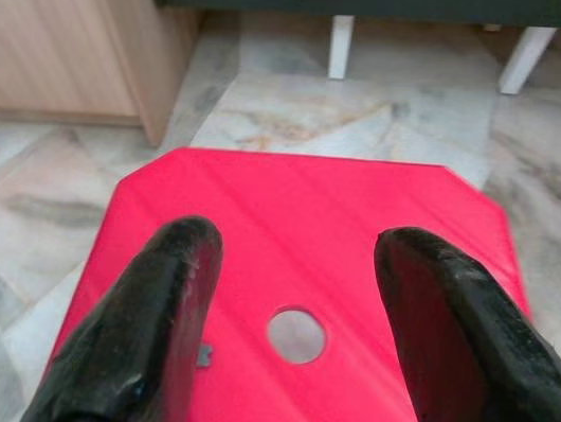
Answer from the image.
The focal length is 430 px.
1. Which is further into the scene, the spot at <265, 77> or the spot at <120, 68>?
spot at <265, 77>
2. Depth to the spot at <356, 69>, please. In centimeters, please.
102.9
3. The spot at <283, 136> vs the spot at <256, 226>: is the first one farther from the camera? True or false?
true
